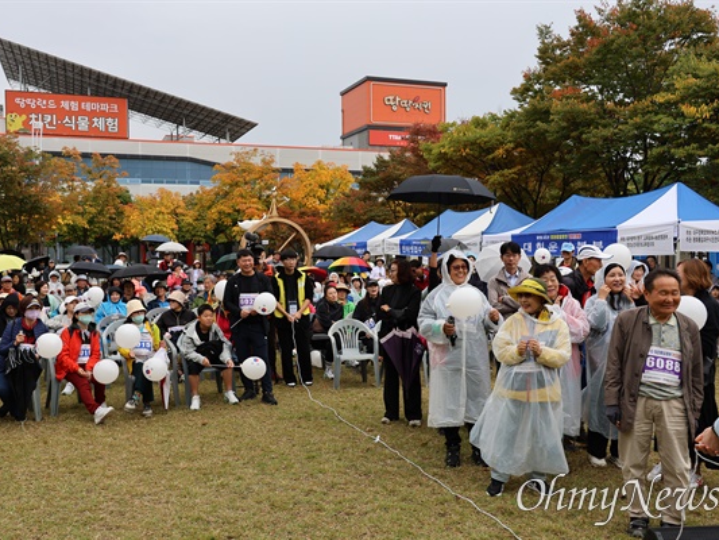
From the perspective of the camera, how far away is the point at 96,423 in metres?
6.51

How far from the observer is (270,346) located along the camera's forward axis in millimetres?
9303

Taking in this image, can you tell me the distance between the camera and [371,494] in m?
4.46

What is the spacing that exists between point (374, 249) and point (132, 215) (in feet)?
73.5

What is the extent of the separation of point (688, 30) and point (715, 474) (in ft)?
50.8

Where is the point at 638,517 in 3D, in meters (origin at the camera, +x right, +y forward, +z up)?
(1.68, 3.79, -1.49)

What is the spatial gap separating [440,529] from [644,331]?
1.73 meters

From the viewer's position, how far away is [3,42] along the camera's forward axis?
46286mm

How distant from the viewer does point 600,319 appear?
5003 mm

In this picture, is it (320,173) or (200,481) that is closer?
(200,481)

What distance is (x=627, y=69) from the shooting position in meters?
17.5

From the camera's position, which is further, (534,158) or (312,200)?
(312,200)

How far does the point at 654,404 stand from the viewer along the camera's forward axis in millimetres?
3742

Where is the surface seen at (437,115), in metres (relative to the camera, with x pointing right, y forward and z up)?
(8.28, 66.25, 16.37)

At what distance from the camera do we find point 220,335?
25.0ft

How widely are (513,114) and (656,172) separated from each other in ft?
16.7

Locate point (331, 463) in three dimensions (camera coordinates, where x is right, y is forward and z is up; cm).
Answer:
(-24, 516, -161)

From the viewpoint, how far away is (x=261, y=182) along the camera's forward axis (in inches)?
1382

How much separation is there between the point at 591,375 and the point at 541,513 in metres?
1.41

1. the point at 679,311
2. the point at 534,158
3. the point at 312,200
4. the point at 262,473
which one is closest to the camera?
the point at 679,311

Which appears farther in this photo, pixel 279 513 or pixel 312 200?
pixel 312 200

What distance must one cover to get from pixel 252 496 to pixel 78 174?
151 feet

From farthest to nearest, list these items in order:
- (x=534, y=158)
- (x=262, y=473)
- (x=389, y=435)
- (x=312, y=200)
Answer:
(x=312, y=200), (x=534, y=158), (x=389, y=435), (x=262, y=473)
